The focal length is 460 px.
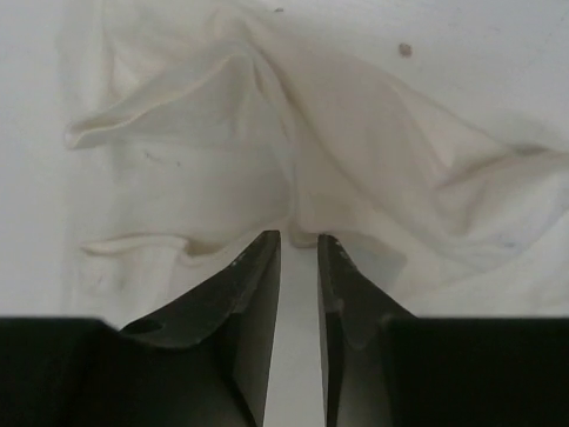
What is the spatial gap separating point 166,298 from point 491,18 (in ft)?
0.65

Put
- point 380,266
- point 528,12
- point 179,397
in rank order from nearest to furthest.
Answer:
point 179,397 < point 528,12 < point 380,266

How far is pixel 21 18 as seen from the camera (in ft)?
0.62

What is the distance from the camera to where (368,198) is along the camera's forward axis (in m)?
0.22

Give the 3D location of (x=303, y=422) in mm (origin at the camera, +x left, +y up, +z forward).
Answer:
(-12, -127, 284)

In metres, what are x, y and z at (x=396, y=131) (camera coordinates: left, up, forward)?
(-0.051, 0.037, 0.204)

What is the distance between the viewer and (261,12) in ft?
0.61

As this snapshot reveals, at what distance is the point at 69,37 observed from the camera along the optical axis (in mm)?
192

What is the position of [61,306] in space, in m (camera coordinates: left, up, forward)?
(0.115, -0.048, 0.249)

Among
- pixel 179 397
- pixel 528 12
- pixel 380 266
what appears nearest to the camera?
pixel 179 397

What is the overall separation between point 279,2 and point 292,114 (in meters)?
0.05

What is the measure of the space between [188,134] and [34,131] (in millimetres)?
69

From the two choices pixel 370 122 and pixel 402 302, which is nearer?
pixel 370 122

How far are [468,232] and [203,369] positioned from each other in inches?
7.11

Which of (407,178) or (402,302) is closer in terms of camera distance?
(407,178)

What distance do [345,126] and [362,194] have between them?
0.04 metres

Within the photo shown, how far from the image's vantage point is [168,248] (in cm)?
23.0

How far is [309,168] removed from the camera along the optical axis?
21.5 cm

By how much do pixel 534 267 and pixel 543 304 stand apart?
0.02 meters

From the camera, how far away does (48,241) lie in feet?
0.77

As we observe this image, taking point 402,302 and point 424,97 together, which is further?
point 402,302

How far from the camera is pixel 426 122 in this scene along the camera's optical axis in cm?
20.2

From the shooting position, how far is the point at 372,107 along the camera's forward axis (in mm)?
201
